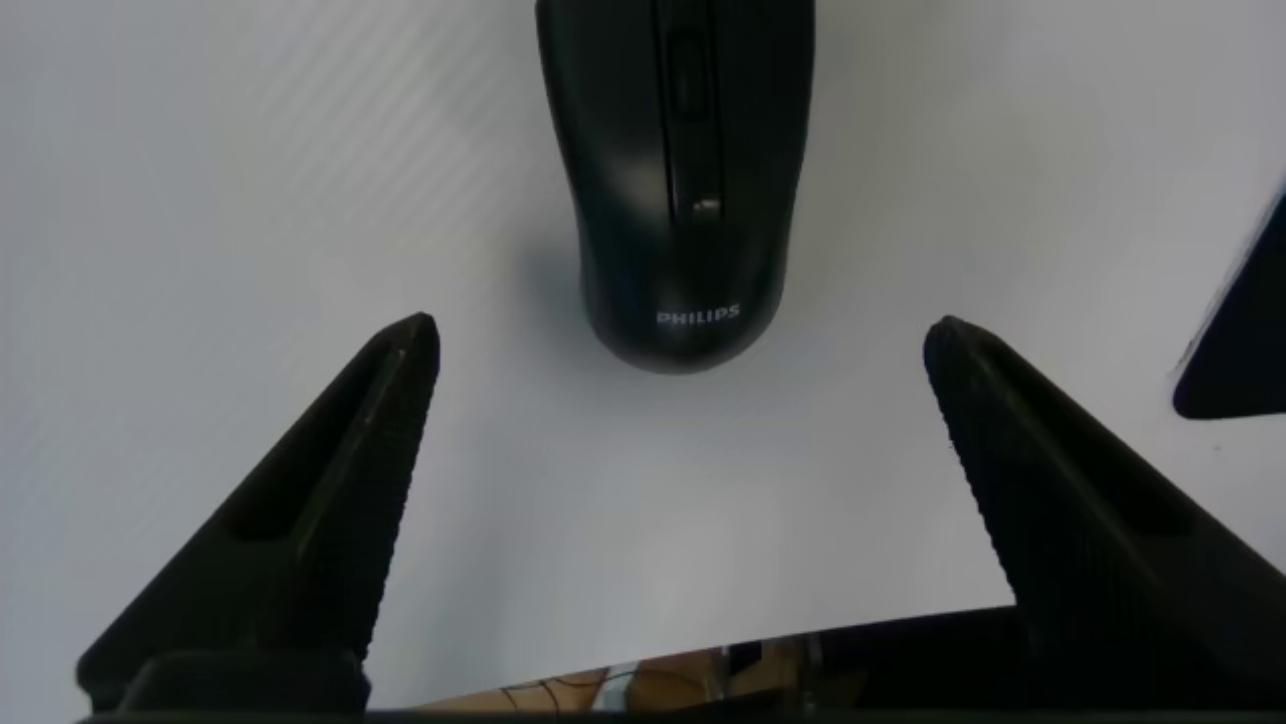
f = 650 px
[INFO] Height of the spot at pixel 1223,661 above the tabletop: 13.9 cm
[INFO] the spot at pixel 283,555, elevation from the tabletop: 11.8 cm
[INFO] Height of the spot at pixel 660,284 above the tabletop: 3.5 cm
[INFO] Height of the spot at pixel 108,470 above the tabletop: 0.0 cm
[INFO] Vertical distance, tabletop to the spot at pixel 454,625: 0.0 cm
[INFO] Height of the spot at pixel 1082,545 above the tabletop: 12.1 cm
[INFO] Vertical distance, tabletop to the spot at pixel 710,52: 3.0 cm
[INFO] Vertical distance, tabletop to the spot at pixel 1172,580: 13.0 cm
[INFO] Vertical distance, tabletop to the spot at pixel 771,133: 3.1 cm
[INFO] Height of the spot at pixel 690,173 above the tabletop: 3.4 cm
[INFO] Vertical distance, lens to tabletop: 17.0 cm
